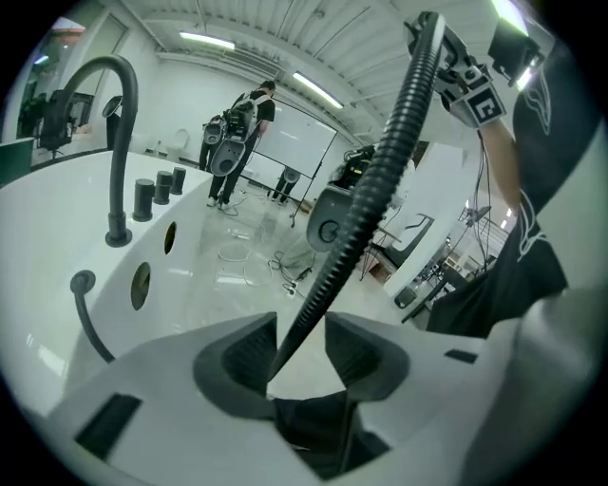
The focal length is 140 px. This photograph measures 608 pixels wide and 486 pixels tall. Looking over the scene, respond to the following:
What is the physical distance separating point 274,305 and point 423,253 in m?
1.94

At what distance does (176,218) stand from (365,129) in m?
4.36

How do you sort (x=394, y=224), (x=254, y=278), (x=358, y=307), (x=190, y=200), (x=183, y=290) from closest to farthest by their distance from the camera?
1. (x=190, y=200)
2. (x=183, y=290)
3. (x=254, y=278)
4. (x=358, y=307)
5. (x=394, y=224)

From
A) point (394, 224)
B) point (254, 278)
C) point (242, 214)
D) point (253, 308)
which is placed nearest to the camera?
point (253, 308)

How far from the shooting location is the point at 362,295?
5.022ft

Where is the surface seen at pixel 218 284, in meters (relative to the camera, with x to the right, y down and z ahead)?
(-0.537, 0.271, 0.838)

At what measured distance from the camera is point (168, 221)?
0.31 metres

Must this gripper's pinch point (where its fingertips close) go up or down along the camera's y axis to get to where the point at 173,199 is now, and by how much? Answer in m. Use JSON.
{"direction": "up", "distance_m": 0.183}

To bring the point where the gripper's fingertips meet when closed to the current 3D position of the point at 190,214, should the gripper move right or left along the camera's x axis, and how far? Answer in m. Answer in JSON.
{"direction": "left", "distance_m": 0.490}

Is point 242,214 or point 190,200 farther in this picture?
point 242,214

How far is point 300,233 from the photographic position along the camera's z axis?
2.22 m

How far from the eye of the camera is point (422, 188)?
6.442 ft

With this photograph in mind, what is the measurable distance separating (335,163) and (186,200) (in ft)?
14.43

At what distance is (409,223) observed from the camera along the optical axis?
221.7 centimetres

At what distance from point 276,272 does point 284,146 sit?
6.026ft

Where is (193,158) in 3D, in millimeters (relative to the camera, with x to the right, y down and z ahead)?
(-2654, -2083, 2713)

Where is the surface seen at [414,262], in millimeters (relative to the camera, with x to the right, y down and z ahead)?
(1540, 270, 1649)

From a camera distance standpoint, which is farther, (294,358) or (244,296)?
(244,296)

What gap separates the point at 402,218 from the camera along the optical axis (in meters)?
2.33

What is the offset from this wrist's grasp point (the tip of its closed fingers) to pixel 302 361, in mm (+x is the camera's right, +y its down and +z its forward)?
(-3, 616, 562)

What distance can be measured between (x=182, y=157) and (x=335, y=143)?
4.09 m

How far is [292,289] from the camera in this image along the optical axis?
113.9 centimetres

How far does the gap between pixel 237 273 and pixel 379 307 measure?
156.4cm

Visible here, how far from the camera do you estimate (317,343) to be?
0.82 m

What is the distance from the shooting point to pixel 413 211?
213.8cm

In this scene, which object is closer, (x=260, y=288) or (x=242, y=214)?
(x=260, y=288)

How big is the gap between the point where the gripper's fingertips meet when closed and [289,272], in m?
1.22
